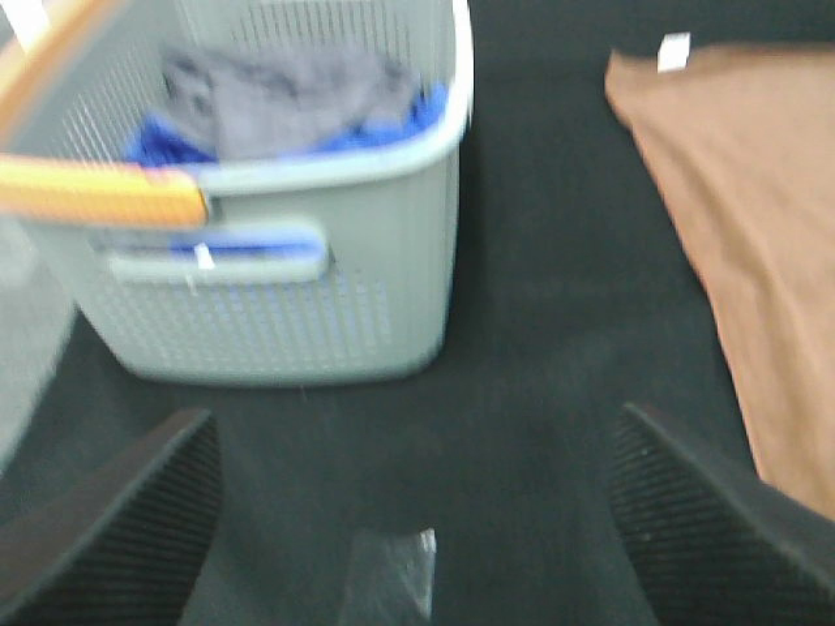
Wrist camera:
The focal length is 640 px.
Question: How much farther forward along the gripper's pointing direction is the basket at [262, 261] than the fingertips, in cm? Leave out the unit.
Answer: 21.2

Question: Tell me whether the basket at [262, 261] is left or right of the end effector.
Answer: left

